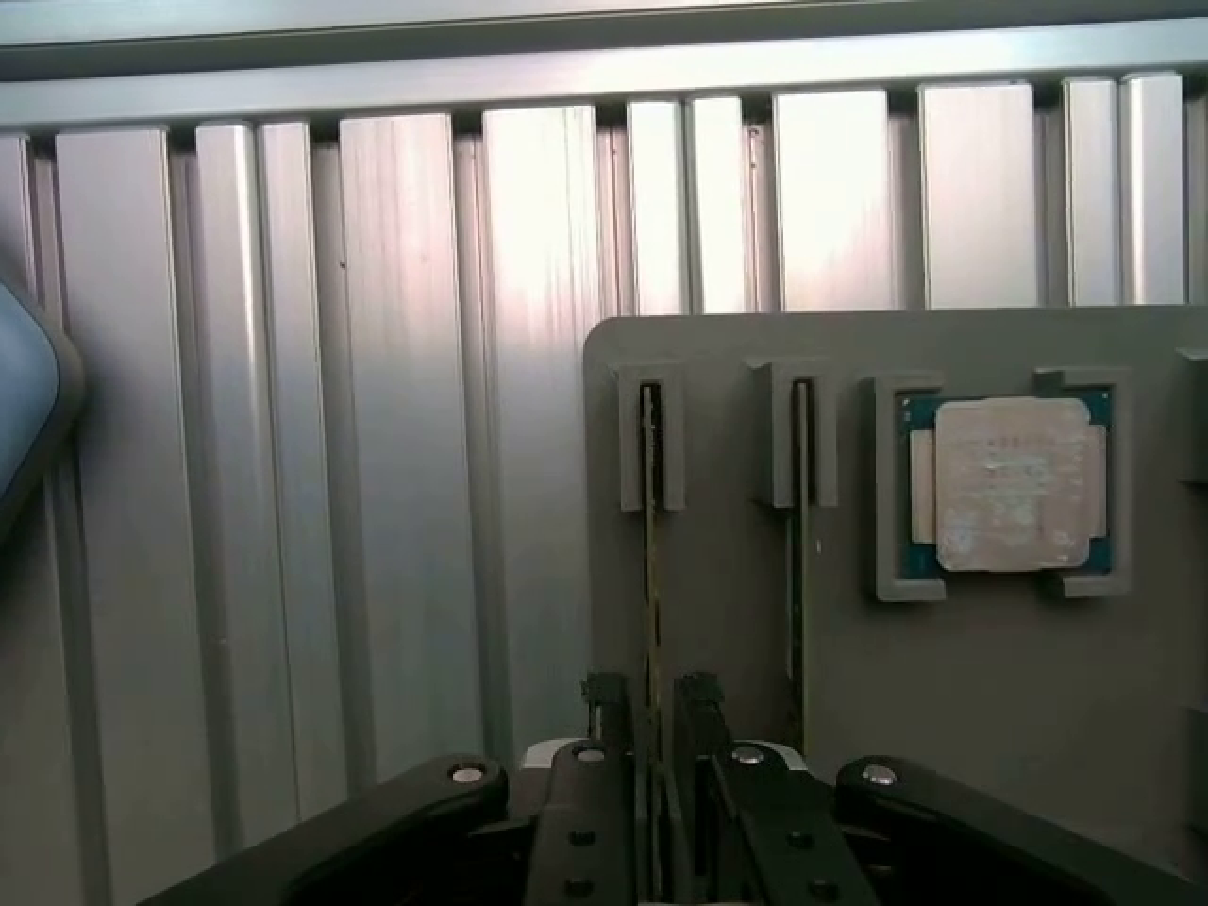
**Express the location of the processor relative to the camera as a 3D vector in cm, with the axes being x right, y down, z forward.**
(10.1, 0.5, 18.3)

